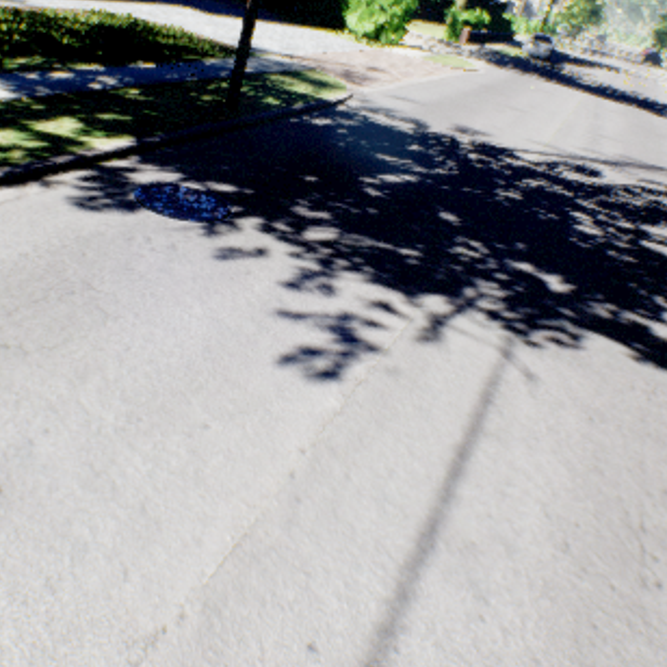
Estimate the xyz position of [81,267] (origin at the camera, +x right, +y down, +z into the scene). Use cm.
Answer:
(-225, -60, 602)

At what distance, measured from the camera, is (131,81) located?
1181 cm

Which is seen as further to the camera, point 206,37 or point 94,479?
point 206,37

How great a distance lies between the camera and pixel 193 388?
5.05 meters

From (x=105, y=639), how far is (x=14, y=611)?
432 mm

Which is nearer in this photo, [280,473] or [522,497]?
[280,473]

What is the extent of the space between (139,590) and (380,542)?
141 centimetres

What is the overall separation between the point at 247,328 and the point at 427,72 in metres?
20.8

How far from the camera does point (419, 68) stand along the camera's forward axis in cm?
2443

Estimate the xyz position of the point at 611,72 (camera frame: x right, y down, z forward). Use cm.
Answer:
(2124, -2005, 5160)

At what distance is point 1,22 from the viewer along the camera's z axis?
13640mm

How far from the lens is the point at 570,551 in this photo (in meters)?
4.78

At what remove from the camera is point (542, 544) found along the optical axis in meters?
4.75

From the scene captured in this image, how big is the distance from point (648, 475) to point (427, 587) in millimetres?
2476

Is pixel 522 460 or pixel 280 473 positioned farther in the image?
pixel 522 460

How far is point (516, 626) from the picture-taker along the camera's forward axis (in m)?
4.15

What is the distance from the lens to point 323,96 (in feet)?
49.3

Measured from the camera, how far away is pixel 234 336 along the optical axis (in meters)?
5.76

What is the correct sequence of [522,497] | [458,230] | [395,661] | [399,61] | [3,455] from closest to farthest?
[395,661]
[3,455]
[522,497]
[458,230]
[399,61]

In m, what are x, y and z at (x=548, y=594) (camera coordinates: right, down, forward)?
(1.21, 1.43, 4.42)

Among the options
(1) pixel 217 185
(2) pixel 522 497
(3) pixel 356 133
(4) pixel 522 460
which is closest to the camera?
(2) pixel 522 497

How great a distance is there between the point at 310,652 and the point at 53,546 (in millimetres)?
1365

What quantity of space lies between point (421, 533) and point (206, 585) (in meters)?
1.38
